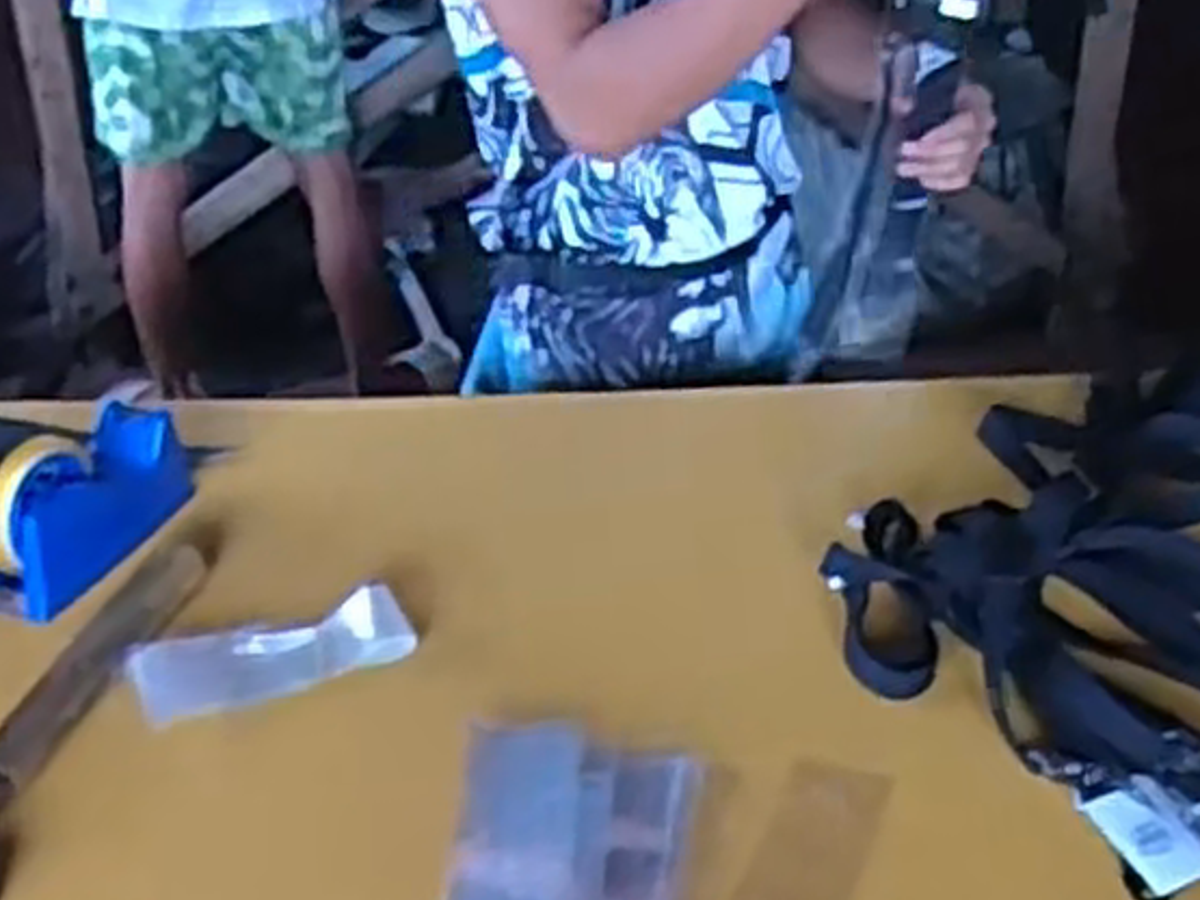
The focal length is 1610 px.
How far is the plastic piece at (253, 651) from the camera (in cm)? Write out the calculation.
Endpoints: (134, 691), (409, 619)
Physical size ≈ 18.3 cm
Size in pixels = √((409 − 134)² + (691 − 619)²) = 284 px
Distance = focal length × physical size ÷ size in pixels = 1610 × 18.3 ÷ 284 = 103.7 cm
